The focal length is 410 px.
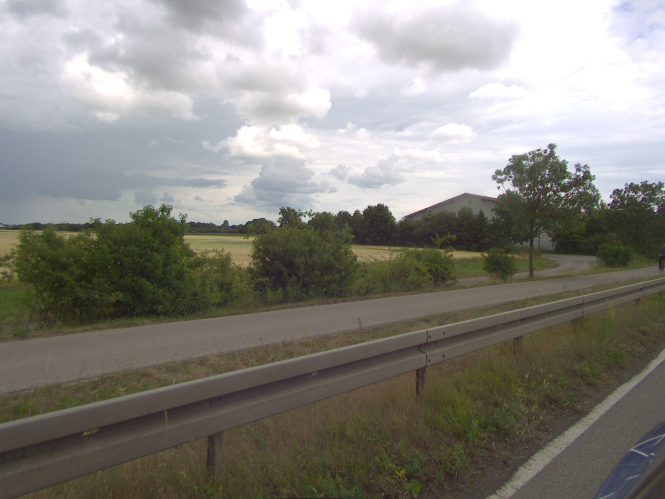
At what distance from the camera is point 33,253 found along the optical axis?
762cm

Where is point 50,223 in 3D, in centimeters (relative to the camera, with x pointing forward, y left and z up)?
(861, 610, 54)

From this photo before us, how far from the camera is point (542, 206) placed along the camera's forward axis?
2018 centimetres

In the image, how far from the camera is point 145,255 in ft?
28.2

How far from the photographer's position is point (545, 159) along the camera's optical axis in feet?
74.5

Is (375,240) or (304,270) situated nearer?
(304,270)

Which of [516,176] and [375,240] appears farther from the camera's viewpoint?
[375,240]

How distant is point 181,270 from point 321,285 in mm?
4348

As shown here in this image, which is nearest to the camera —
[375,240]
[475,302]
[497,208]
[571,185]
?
[475,302]

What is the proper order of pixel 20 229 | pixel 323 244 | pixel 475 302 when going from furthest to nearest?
pixel 323 244 → pixel 475 302 → pixel 20 229

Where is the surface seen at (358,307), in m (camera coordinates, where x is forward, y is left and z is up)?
(9.90, -0.63, -1.33)

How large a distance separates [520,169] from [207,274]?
17966 mm

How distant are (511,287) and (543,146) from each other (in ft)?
36.4

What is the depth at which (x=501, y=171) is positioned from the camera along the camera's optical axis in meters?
22.5

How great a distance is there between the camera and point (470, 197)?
254ft

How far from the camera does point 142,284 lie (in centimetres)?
796

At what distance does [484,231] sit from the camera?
62416 mm

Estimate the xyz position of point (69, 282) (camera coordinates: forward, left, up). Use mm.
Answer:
(7423, 4880, -595)

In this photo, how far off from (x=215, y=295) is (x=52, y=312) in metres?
3.26

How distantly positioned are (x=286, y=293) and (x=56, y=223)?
18.6 ft

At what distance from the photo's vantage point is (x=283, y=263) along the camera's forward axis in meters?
11.6

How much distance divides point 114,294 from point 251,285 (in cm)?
425

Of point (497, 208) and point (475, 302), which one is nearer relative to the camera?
point (475, 302)
